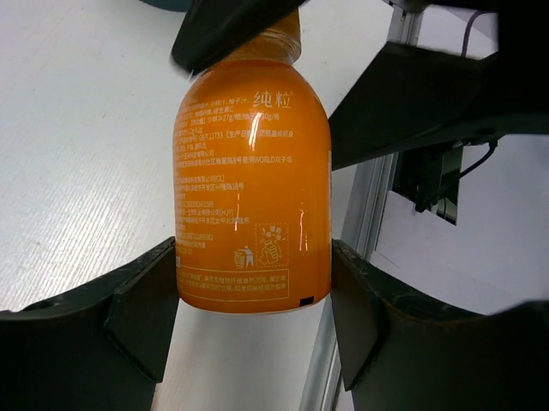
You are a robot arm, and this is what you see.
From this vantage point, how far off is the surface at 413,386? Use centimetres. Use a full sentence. In this image, the depth of the surface at 413,386 is roughly 6.6 centimetres.
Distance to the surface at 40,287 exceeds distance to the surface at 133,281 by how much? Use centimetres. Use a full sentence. Relative to the camera, the surface at 40,287 is deeper than the surface at 133,281 by 19.8 centimetres.
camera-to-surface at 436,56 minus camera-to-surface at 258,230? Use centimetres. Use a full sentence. Relative to the surface at 258,230, the surface at 436,56 is further back by 4.1 centimetres.
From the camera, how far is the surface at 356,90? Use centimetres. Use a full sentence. From the viewpoint of this photo, the surface at 356,90 is 16.5 centimetres away.
